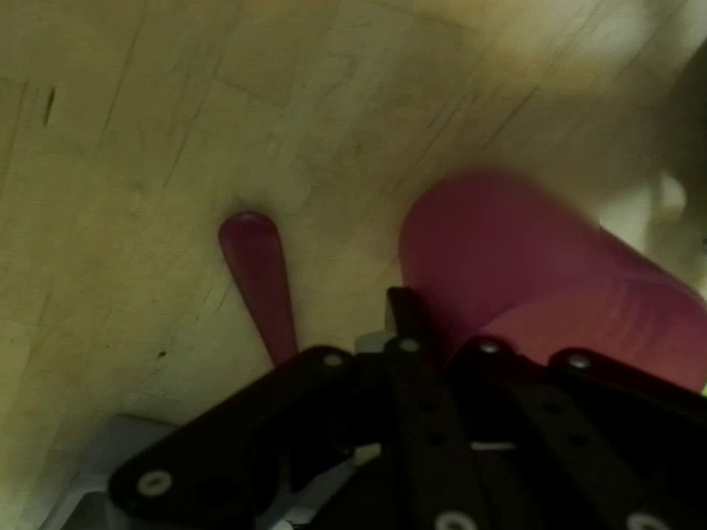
Which one's nearer, point 176,154 or point 644,148? Answer: Point 176,154 is the nearer one.
How far is point 152,409 from me, looking through this camera? Round it. Answer: It's roughly 10 inches from the lens.
the depth at point 666,408? Round it. Answer: It's 4 inches away.
Give me the depth of point 63,320. Round it. Answer: 8 inches, roughly.
